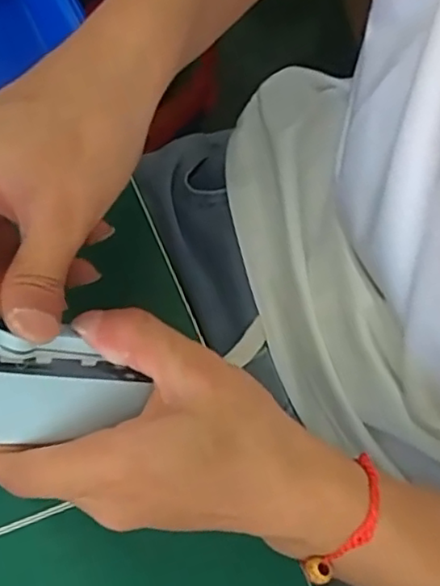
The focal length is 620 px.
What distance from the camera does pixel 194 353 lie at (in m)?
0.225

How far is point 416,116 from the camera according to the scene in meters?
0.264

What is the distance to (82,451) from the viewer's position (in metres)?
0.210

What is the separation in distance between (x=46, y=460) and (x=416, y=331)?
0.575 ft

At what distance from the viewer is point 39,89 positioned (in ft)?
0.683

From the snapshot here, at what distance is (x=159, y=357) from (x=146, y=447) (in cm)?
3.2

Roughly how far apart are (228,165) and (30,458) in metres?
0.271

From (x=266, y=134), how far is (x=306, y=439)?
22.1 centimetres

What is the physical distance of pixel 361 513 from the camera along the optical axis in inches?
9.29

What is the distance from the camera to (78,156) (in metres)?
0.204

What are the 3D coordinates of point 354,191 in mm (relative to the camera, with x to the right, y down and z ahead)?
(61, -48, 323)

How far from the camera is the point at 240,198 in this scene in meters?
0.409

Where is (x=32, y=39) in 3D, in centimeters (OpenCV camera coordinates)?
(-10.7, -14.3, 34.5)

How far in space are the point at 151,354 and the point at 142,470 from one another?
40mm

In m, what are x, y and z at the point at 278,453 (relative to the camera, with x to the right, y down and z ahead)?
(0.019, 0.058, 0.229)

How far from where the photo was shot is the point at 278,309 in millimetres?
367

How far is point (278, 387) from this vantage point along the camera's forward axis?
36.7 cm
